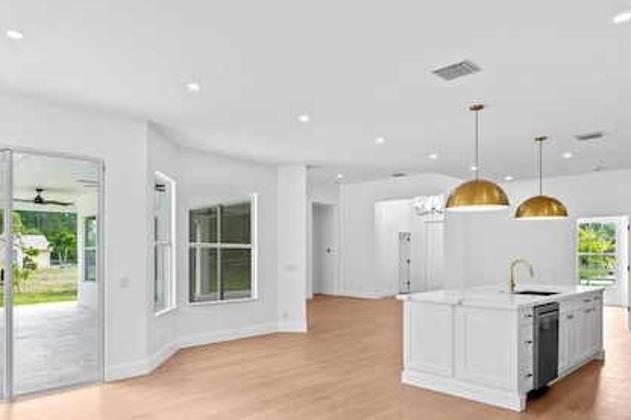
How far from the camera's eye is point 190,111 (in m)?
4.82

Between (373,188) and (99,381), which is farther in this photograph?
(373,188)

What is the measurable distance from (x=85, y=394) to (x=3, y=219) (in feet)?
6.03

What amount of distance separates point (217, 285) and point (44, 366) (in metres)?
2.70

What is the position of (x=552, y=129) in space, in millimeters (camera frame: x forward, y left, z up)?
(5982, -2800, 929)

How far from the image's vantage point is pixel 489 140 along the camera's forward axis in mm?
6460

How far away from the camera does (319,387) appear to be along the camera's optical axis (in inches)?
179

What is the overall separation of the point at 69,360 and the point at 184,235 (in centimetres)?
224

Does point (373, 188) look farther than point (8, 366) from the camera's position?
Yes

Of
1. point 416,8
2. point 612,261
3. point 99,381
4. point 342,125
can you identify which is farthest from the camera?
point 612,261

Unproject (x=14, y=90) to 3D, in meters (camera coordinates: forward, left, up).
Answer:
(4.00, 2.72, 1.08)

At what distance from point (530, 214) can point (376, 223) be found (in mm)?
7071

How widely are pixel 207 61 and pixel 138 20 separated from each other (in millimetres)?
732

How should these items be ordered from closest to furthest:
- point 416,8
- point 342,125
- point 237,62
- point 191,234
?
point 416,8
point 237,62
point 342,125
point 191,234

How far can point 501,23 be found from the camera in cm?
324

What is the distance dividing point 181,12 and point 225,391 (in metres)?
3.30

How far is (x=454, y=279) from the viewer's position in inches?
451

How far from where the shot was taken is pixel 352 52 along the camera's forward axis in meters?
3.59

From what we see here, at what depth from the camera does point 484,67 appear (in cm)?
396

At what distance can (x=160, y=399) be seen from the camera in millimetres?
4009

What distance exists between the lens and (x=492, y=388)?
4206mm

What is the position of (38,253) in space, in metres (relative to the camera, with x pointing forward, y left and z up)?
(4.30, 2.76, -0.44)

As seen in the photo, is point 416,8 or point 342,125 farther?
point 342,125
